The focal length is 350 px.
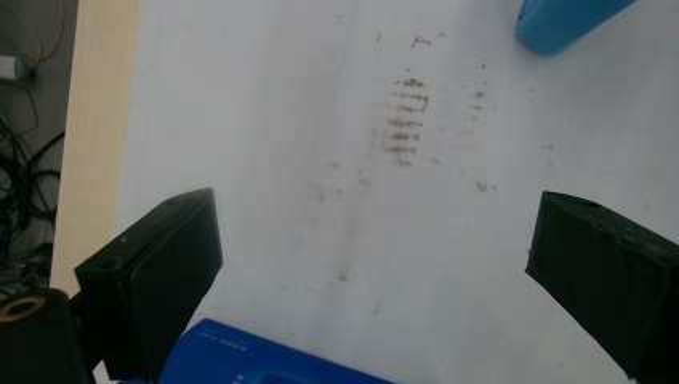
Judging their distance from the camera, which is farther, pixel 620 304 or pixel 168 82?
pixel 168 82

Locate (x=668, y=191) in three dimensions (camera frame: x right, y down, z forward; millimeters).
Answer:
(253, 0, 264)

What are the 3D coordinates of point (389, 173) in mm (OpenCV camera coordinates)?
(45, -16, 300)

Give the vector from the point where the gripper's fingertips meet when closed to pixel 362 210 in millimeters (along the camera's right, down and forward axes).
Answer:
(11, 10, 195)

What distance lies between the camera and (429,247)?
0.300 m

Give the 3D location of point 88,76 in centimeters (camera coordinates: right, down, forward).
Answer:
(-26.4, -12.3, 36.4)

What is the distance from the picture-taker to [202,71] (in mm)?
321

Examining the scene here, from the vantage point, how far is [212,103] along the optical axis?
32.3cm

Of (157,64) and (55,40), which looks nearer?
(157,64)

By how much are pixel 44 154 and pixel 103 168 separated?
1290mm

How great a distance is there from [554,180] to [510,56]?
0.105 metres

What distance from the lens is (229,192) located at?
328 millimetres

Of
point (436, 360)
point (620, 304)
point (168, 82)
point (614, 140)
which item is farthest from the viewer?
point (168, 82)

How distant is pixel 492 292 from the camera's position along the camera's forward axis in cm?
29.4

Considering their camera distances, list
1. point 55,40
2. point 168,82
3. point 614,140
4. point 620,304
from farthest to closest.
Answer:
point 55,40
point 168,82
point 614,140
point 620,304

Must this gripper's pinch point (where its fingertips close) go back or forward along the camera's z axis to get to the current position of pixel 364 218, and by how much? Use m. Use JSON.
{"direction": "forward", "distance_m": 0.195}

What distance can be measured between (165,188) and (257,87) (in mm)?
135

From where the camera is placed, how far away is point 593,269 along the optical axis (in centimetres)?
6.8

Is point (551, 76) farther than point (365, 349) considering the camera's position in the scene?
No

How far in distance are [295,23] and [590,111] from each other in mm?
251

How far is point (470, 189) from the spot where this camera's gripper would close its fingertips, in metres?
0.203

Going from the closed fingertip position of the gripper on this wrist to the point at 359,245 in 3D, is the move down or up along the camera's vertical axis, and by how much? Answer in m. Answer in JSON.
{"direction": "down", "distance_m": 0.042}

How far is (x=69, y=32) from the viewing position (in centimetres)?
125.3

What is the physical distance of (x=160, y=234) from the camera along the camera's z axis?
0.072 meters

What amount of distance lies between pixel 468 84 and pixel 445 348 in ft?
0.749

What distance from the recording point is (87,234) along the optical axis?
1.254ft

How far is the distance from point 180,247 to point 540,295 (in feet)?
0.994
